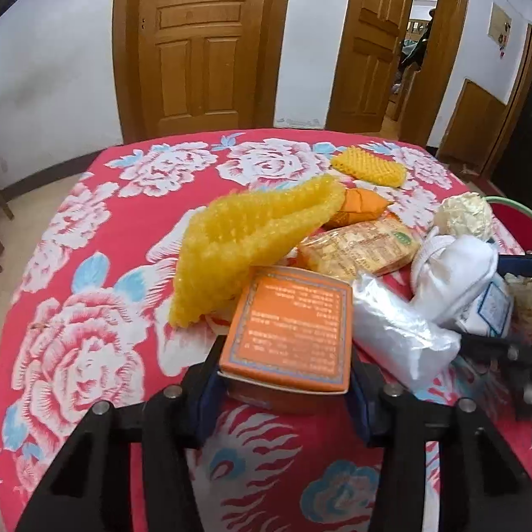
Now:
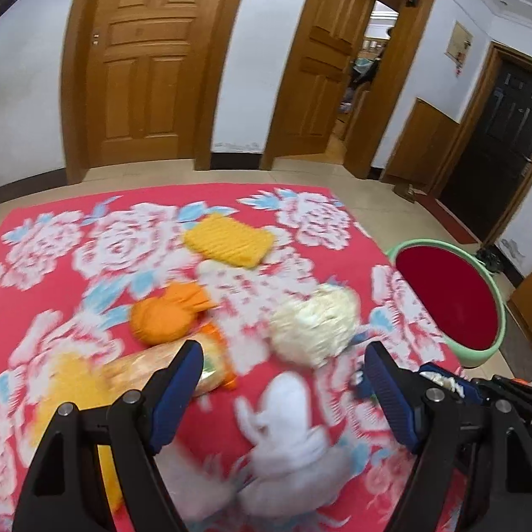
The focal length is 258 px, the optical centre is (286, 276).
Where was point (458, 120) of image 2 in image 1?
[506, 102]
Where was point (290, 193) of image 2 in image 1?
[395, 146]
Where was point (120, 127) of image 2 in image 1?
[177, 106]
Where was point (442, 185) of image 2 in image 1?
[493, 166]
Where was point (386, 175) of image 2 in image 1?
[440, 155]
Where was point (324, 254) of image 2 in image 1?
[439, 190]
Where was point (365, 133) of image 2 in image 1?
[418, 113]
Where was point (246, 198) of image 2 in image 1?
[363, 144]
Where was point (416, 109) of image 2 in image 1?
[466, 90]
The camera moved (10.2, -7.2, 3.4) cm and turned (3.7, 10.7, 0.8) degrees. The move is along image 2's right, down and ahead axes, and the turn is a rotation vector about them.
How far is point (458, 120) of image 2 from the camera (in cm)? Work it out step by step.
Same point in image 1: (506, 102)
Lens distortion: too large to triangulate
Depth by eye ≈ 179.7 cm
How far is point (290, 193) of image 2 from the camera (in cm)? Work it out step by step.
Same point in image 1: (395, 146)
Lens distortion: too large to triangulate
Depth by eye ≈ 37.6 cm
